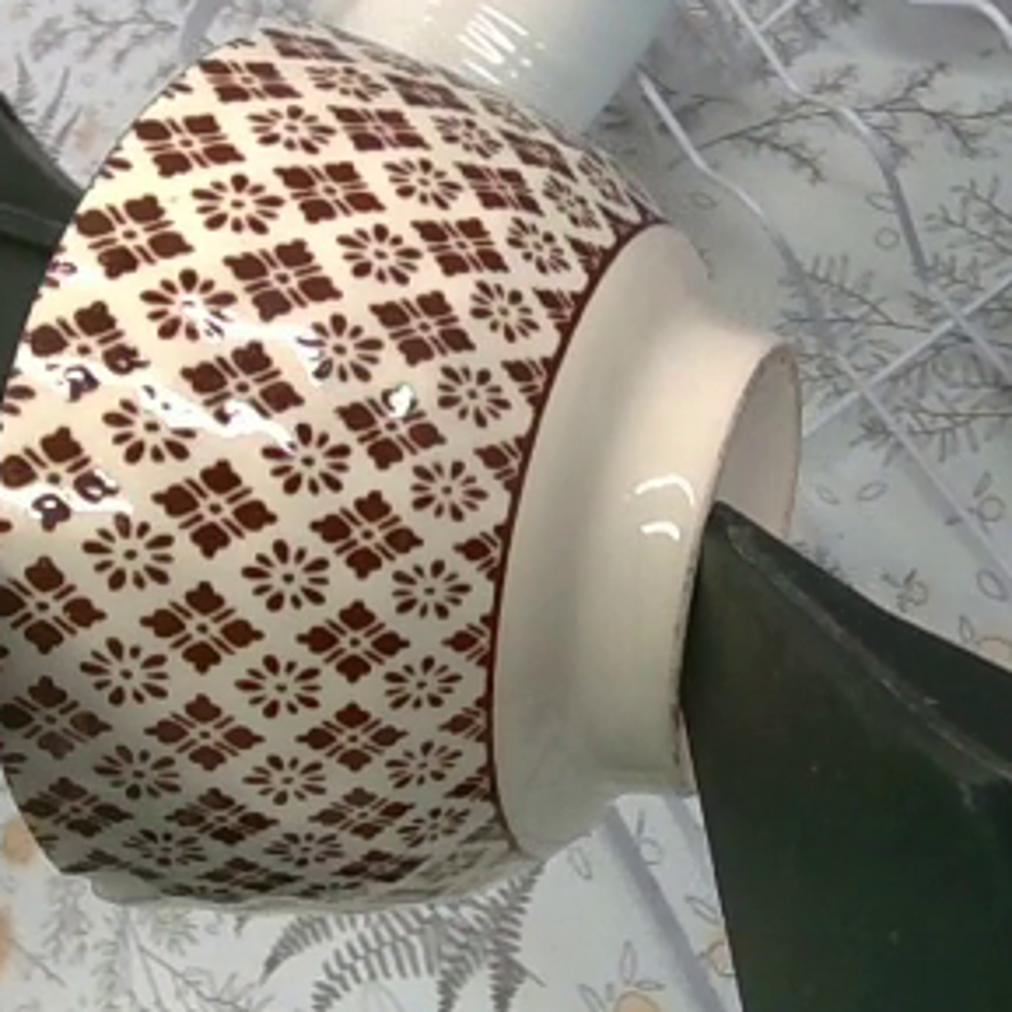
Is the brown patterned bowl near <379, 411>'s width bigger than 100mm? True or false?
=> False.
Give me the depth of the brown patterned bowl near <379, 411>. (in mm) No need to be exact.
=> I'd say 126mm.
